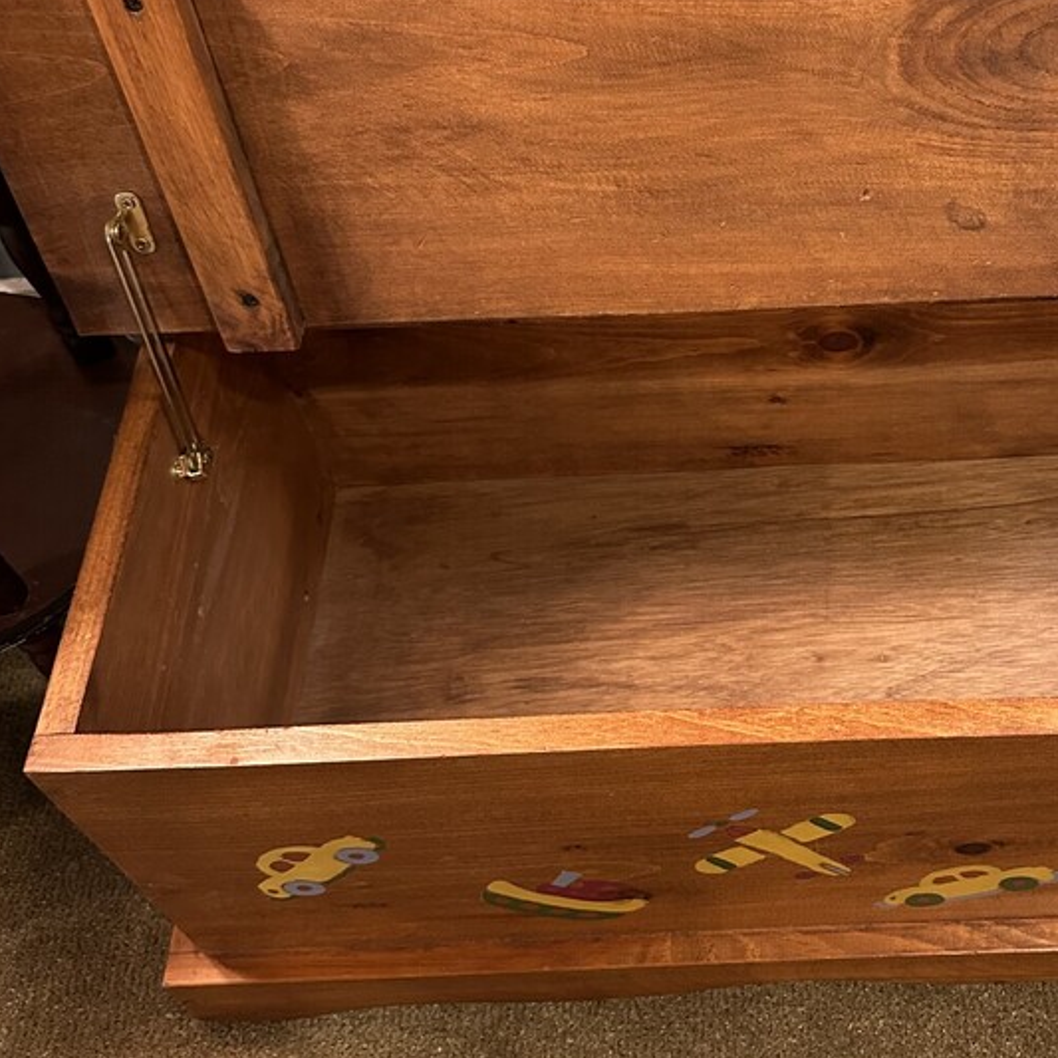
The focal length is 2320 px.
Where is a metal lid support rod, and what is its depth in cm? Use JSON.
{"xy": [171, 392], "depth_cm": 146.5}
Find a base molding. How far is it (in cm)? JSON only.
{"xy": [800, 957], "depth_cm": 156.3}
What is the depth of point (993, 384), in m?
1.719
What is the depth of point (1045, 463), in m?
1.776
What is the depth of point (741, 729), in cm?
133.4
